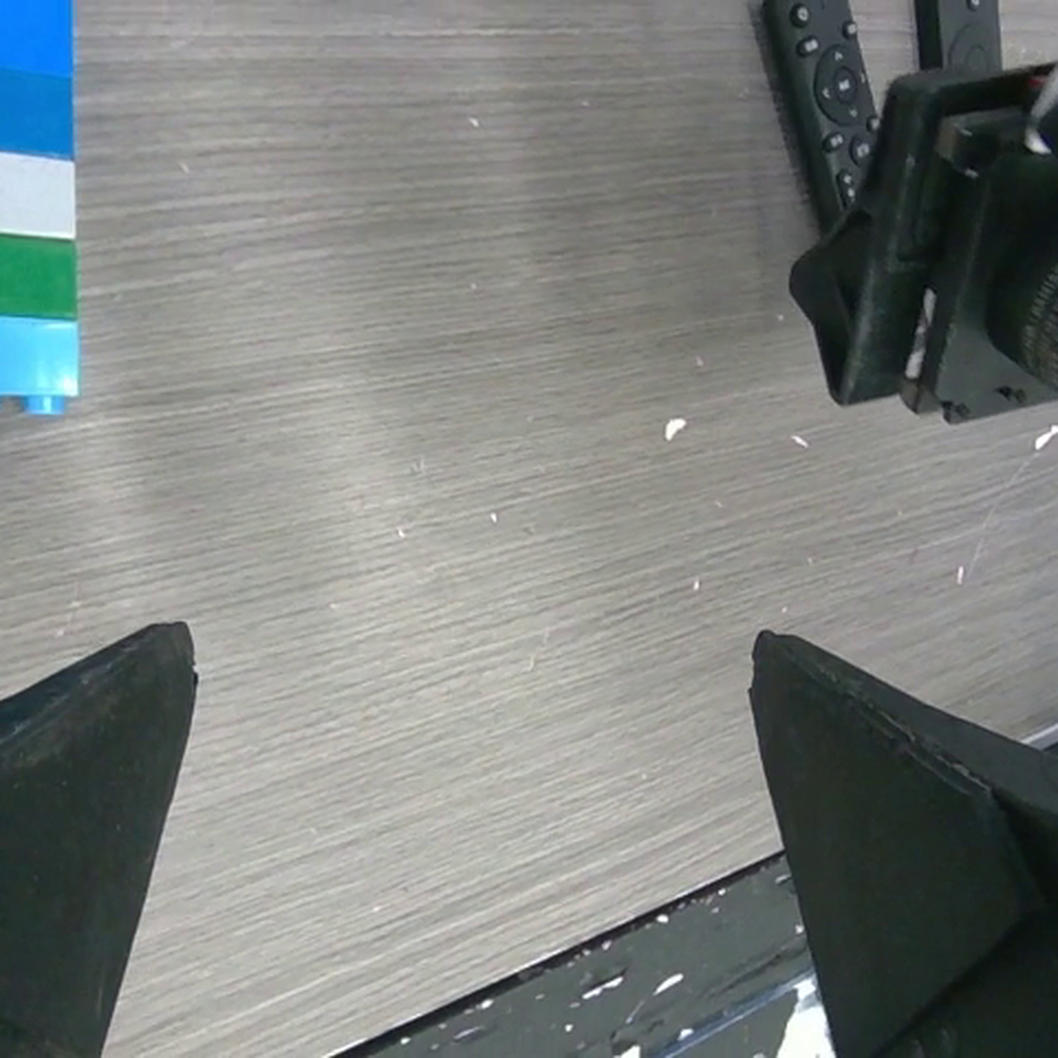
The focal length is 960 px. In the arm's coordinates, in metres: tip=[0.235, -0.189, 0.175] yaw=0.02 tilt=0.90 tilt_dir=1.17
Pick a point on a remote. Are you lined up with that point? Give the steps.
Remote: at (840, 122)
Spot straight below the gripper: (231, 558)
Error right in the image ≈ 0.228 m
Error up in the image ≈ 0.161 m
Image right, in the arm's axes = (cos(yaw), sin(yaw)) = (cos(0.02), sin(0.02)) = (1.000, 0.020)
Image up, in the arm's axes = (-sin(yaw), cos(yaw)) = (-0.020, 1.000)
Move = error right × image right + error up × image up = 0.228 × (1.000, 0.020) + 0.161 × (-0.020, 1.000) = (0.225, 0.166) m
Target = tip + move = (0.235, -0.189) + (0.225, 0.166) = (0.460, -0.023) m
Length of the move = √(0.225² + 0.166²) = 0.280 m
Lined up (within 0.02 m)? 0.280 ≥ 0.02, so no
